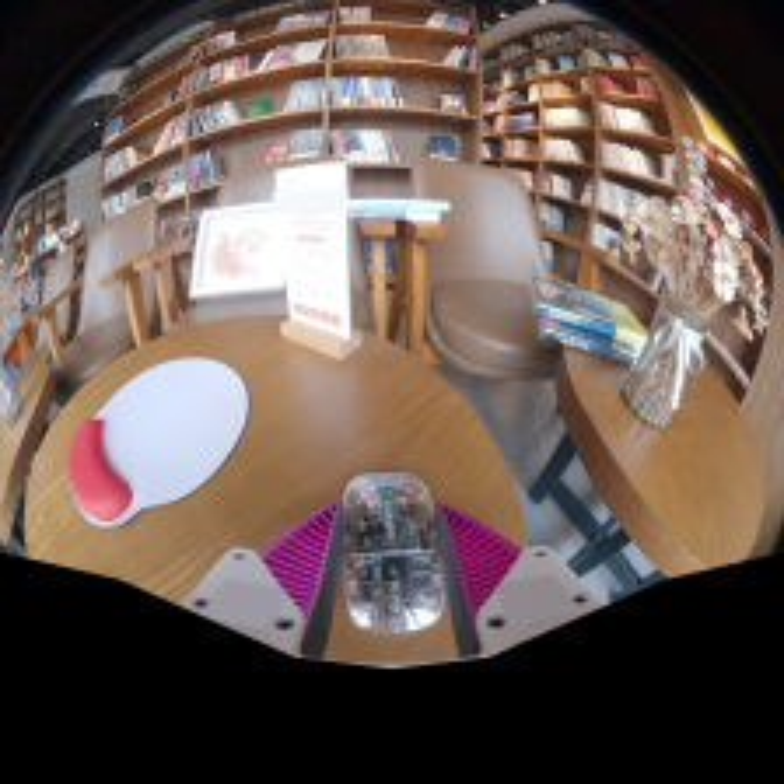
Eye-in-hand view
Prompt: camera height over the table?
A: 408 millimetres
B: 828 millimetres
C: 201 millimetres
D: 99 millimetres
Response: C

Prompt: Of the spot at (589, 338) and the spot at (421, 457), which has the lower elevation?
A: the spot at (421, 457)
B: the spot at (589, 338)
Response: A

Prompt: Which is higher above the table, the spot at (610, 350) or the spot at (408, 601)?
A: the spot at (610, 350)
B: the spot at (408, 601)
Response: B

